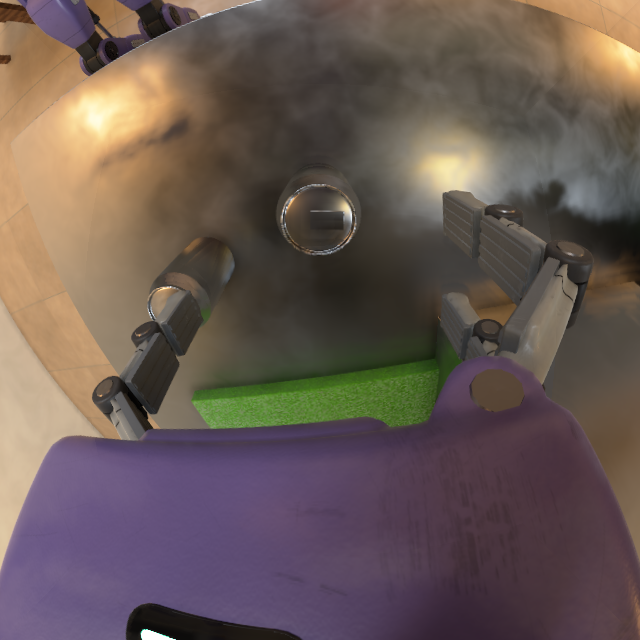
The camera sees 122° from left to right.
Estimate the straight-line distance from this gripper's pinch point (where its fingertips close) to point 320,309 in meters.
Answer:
0.241

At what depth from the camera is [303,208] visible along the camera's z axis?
0.199 meters

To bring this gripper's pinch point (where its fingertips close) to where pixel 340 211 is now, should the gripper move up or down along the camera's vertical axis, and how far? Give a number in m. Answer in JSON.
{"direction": "up", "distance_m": 0.058}

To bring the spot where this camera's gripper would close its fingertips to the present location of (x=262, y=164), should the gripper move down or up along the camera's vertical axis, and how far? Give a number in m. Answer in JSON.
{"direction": "up", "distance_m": 0.145}

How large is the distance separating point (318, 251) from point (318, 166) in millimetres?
87

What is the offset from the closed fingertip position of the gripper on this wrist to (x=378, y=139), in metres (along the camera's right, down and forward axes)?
(0.063, -0.168, 0.122)

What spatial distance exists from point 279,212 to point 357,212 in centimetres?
5.6

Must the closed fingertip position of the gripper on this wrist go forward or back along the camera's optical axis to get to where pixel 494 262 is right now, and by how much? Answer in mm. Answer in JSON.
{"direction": "back", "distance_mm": 60}

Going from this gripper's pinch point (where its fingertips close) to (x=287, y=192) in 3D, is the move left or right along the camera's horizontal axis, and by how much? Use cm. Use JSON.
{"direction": "left", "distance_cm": 2.0}

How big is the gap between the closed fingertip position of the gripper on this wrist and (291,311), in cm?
24.5

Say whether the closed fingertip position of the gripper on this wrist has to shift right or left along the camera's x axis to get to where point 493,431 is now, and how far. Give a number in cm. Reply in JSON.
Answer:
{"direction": "right", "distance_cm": 2.2}

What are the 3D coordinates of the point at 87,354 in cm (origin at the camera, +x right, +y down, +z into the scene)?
(-163.8, 24.3, 166.9)

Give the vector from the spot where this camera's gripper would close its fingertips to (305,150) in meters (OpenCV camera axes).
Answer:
(-0.012, -0.156, 0.129)

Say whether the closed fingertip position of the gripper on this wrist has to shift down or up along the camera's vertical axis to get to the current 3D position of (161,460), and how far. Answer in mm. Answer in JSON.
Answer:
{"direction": "down", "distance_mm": 36}

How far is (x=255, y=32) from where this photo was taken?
19.7cm

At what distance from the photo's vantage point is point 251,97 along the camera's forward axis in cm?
24.0

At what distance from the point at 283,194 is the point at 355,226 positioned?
57 millimetres

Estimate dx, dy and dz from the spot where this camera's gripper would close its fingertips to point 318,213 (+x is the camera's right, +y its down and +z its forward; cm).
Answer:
(0.2, -5.6, 5.5)

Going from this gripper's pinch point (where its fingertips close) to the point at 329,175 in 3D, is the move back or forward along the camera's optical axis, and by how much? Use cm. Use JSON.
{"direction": "forward", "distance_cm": 5.1}

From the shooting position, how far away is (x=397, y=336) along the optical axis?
1.356 feet
